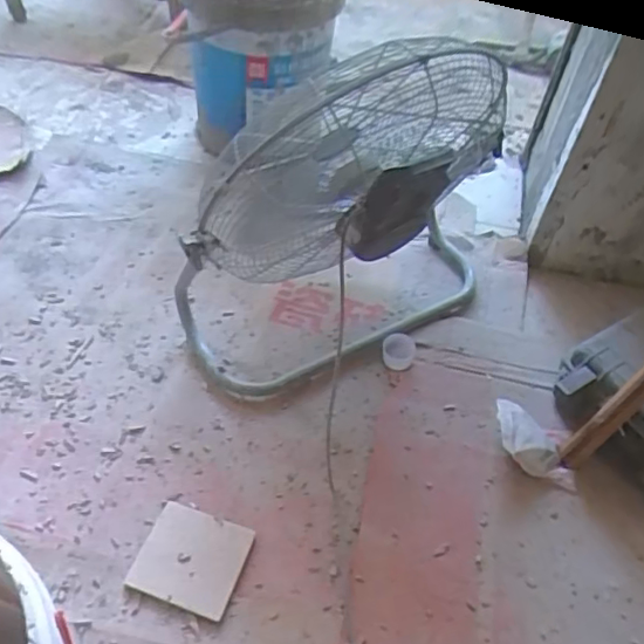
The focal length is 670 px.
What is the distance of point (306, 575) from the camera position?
34.23 inches

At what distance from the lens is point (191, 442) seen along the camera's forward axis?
97.9cm

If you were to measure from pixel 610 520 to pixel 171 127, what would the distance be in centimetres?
115.7

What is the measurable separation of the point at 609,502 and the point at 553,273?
19.27 inches

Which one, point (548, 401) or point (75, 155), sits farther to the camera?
point (75, 155)

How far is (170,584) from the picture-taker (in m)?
0.839

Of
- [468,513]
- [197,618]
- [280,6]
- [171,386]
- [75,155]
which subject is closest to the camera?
[197,618]

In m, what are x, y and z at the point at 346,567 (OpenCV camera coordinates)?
(0.032, 0.323, 0.882)

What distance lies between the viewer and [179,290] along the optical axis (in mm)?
1068

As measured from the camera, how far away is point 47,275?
1129mm

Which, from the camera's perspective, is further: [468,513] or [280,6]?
[280,6]

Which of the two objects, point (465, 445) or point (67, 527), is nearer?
point (67, 527)

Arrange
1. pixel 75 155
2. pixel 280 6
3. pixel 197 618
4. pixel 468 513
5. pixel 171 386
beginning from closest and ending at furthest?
pixel 197 618 < pixel 468 513 < pixel 171 386 < pixel 280 6 < pixel 75 155

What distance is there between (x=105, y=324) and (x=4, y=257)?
0.242m

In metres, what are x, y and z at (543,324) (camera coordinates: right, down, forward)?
(0.394, 0.005, 1.189)

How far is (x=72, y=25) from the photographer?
1645 millimetres

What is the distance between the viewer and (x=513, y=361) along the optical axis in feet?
3.741

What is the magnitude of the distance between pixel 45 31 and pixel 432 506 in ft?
4.532

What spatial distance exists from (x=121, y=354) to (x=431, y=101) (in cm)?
60.4

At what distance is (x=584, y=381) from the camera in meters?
0.971

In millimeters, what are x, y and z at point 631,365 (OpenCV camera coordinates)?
(453, 64, 978)

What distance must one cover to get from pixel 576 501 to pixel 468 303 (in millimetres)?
386

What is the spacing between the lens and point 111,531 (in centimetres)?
89.0
